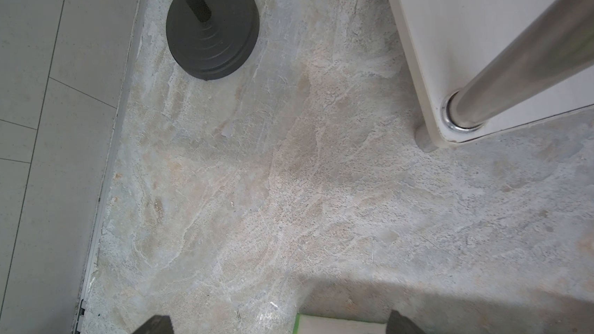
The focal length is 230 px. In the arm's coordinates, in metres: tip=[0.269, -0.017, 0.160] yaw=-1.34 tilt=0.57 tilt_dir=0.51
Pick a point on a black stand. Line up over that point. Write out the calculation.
Black stand: at (214, 16)
Going straight down, the gripper lands at: (306, 252)
Error right in the picture ≈ -0.097 m
Error up in the picture ≈ 0.239 m
Picture right, in the arm's axes = (cos(yaw), sin(yaw)) = (cos(-1.34), sin(-1.34)) = (0.229, -0.973)
Picture up, in the arm's axes = (-sin(yaw), cos(yaw)) = (0.973, 0.229)
Move = error right × picture right + error up × picture up = -0.097 × (0.229, -0.973) + 0.239 × (0.973, 0.229) = (0.210, 0.149) m
Goal = tip + move = (0.269, -0.017) + (0.210, 0.149) = (0.479, 0.132) m
Distance to move = √(0.210² + 0.149²) = 0.257 m
Lined up already (within 0.02 m)? 0.257 ≥ 0.02, so no
